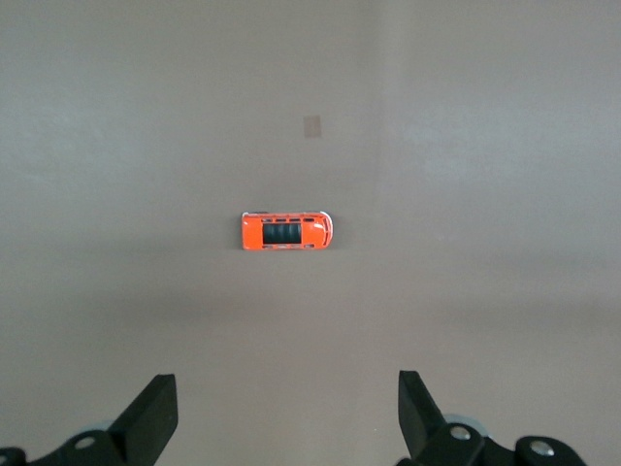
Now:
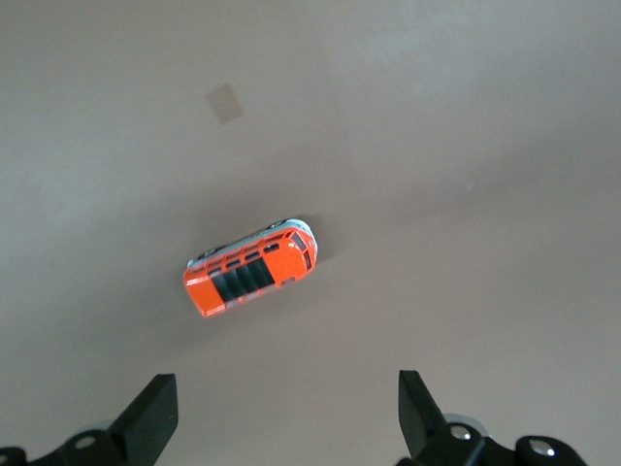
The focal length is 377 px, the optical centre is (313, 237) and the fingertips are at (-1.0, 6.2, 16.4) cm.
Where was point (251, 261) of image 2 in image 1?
[293, 223]
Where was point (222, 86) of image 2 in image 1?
[315, 116]
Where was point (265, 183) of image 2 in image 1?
[315, 183]
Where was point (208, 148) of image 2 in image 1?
[290, 147]
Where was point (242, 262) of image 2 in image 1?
[286, 221]
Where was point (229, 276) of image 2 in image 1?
[275, 226]
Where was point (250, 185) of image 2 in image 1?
[306, 181]
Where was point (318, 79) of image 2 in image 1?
[373, 135]
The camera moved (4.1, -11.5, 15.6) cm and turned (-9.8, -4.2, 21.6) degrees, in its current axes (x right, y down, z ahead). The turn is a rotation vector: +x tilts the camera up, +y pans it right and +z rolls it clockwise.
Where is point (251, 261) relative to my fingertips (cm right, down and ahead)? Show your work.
In image 1: (293, 223)
Lens distortion: small
Without the rotation = (293, 223) rotated by (9.8, 4.2, -21.6) degrees = (304, 162)
Disparity in y = 162 - 261 = -99 px
Pixels from centre = 162 - 237 = -75 px
Depth = (focal length × move down - pixels from centre × move ahead) / disparity = (377 × (-11.5) - (-75) × 15.6) / (-99) = (-4335.5 - (-1170)) / (-99) = -3165.5 / (-99) = 32.0 cm
Right of the camera = (x - centre x) × depth / focal length = (251 - 313) × 32.0 / 377 = -5.3 cm
Down from the camera = (y - centre y) × depth / focal length = (261 - 237) × 32.0 / 377 = 2.0 cm
From the fingertips = (right, down, depth) - fingertips = (-5.3, 2.0, 32.0) - (-1.0, 6.2, 16.4) = (-4.3, -4.2, 15.6) cm
If I closed now, would that point be between the fingertips? no
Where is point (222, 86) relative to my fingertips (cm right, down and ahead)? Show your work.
In image 1: (315, 116)
Lens distortion: small
Without the rotation = (315, 116) rotated by (9.8, 4.2, -21.6) degrees = (283, 45)
Disparity in x = 283 - 222 = 61 px
Pixels from centre = 283 - 313 = -30 px
Depth = (focal length × move right - pixels from centre × move ahead) / disparity = (377 × 4.1 - (-30) × 15.6) / 61 = (1545.7 - (-468)) / 61 = 2013.7 / 61 = 33.0 cm
Right of the camera = (x - centre x) × depth / focal length = (222 - 313) × 33.0 / 377 = -8.0 cm
Down from the camera = (y - centre y) × depth / focal length = (86 - 237) × 33.0 / 377 = -13.2 cm
From the fingertips = (right, down, depth) - fingertips = (-8.0, -13.2, 33.0) - (-1.0, 6.2, 16.4) = (-7.0, -19.4, 16.6) cm
If I closed now, would that point be between the fingertips? no
